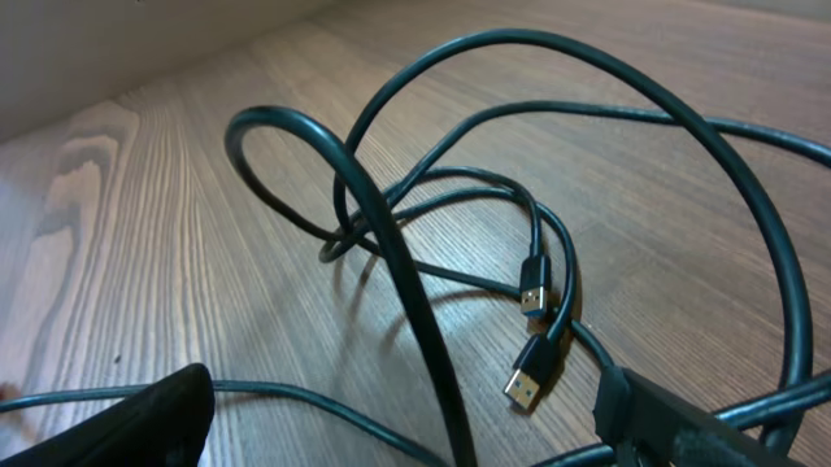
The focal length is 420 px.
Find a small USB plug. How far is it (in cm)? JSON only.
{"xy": [535, 363], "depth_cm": 18.1}
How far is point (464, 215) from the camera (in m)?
0.272
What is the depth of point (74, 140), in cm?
53.0
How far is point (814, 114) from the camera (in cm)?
26.4
